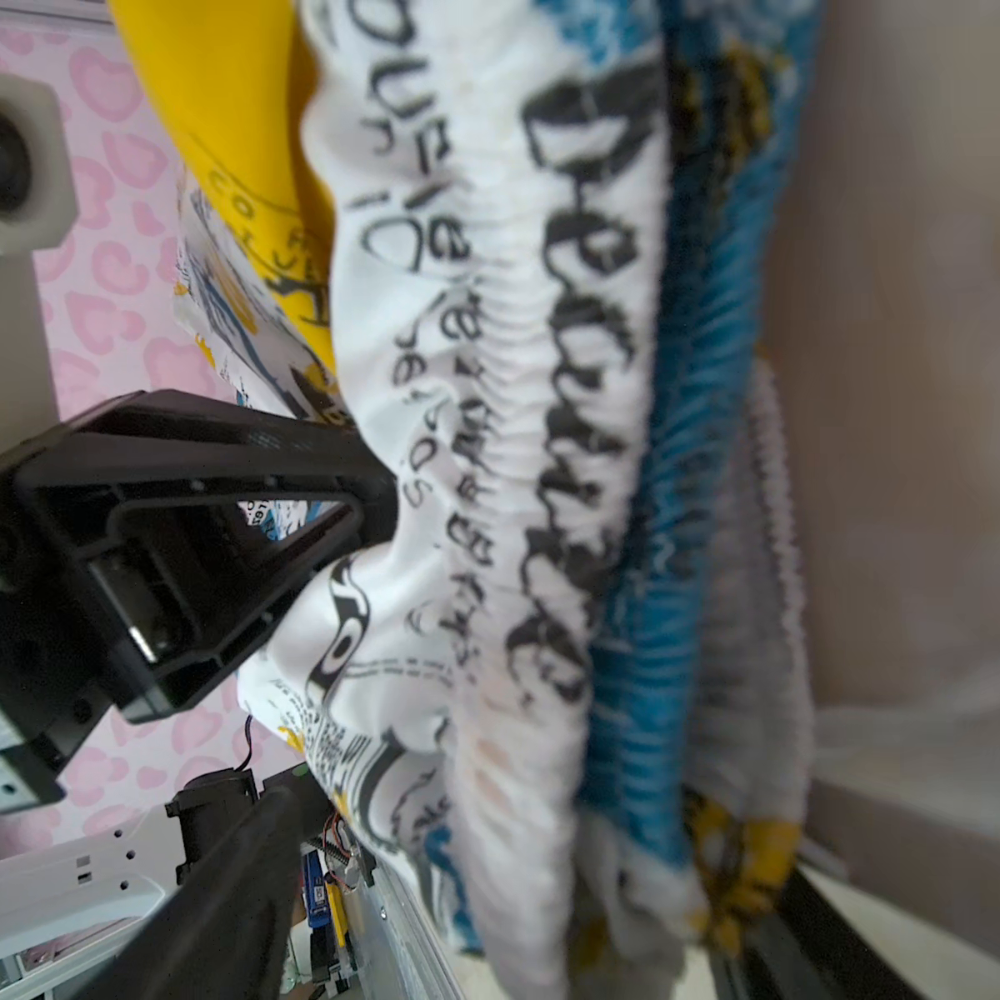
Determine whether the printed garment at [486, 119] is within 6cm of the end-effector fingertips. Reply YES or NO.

NO

